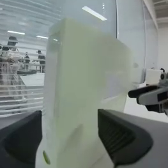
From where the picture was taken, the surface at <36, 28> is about 32 cm away.
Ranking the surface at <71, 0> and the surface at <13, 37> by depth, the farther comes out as the surface at <71, 0>.
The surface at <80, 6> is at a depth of 44 cm.
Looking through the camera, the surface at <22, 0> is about 24 cm away.
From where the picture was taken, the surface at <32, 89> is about 38 cm away.
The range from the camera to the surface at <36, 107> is 40 cm.
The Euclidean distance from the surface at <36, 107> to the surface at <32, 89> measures 9 cm.
